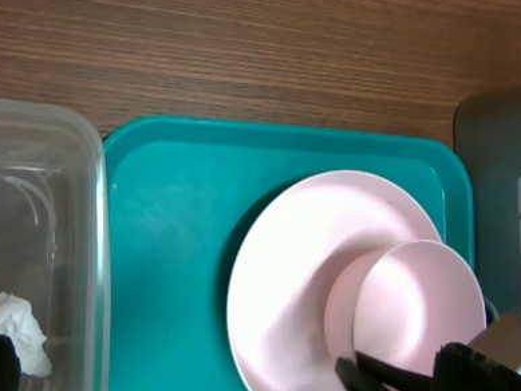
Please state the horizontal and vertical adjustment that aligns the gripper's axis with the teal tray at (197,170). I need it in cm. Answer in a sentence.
To line the gripper up with the teal tray at (197,170) in its own frame, it should move 2.0 cm left and 3.6 cm down.
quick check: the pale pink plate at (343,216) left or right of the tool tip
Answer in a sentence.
To bring the tool in line with the pale pink plate at (343,216), nudge it right.
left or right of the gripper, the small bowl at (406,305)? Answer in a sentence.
For alignment with the small bowl at (406,305), the direction of travel is right.
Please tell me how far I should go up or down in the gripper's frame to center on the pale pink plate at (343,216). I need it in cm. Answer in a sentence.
The gripper's vertical error to the pale pink plate at (343,216), expressed in its own frame, is 7.8 cm down.
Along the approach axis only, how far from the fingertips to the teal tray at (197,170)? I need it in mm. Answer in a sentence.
Counting only the direction the gripper points, the teal tray at (197,170) is ahead of the jaw tips by 205 mm.
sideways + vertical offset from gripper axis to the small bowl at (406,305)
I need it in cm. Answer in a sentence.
In the end effector's frame, pointing the fingers straight at the small bowl at (406,305) calls for a shift of 13.9 cm right and 14.5 cm down.
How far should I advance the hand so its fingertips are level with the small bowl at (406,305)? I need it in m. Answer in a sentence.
The approach depth from the fingertips to the small bowl at (406,305) is about 0.198 m.
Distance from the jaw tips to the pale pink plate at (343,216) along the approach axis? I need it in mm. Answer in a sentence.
The approach depth from the fingertips to the pale pink plate at (343,216) is about 219 mm.
